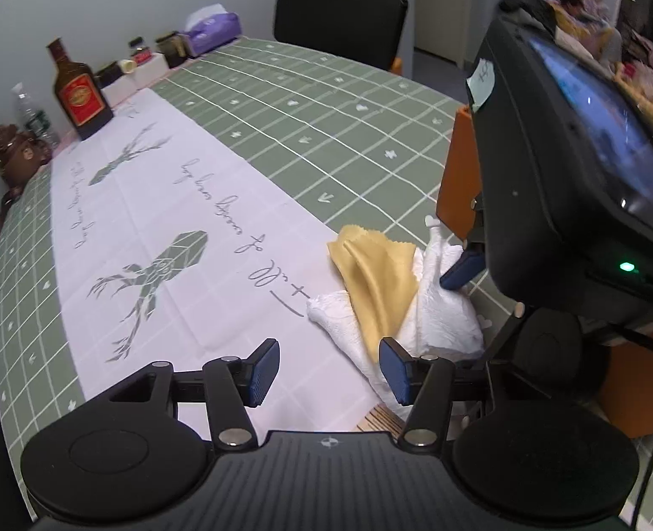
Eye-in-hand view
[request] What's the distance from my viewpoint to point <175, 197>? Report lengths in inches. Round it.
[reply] Approx. 13in.
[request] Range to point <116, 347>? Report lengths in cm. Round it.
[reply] Approx. 25cm.
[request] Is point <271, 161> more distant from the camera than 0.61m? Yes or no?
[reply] No.
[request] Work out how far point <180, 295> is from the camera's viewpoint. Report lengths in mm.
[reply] Approx. 268mm.
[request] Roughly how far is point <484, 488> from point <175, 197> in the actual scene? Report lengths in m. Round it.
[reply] Approx. 0.38m.
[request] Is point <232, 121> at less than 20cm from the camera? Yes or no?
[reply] No.
